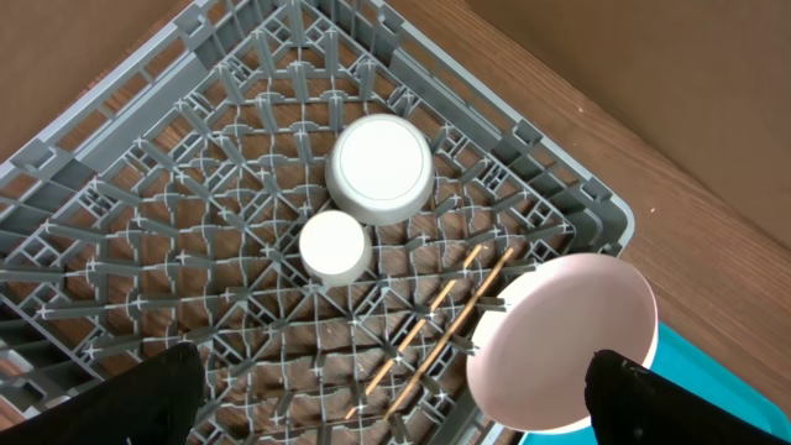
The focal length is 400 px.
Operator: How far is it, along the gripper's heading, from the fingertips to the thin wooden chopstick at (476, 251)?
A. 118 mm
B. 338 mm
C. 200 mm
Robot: B
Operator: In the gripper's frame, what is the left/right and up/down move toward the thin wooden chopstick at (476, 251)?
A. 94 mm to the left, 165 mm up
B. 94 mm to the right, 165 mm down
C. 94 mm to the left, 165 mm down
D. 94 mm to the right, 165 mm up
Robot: B
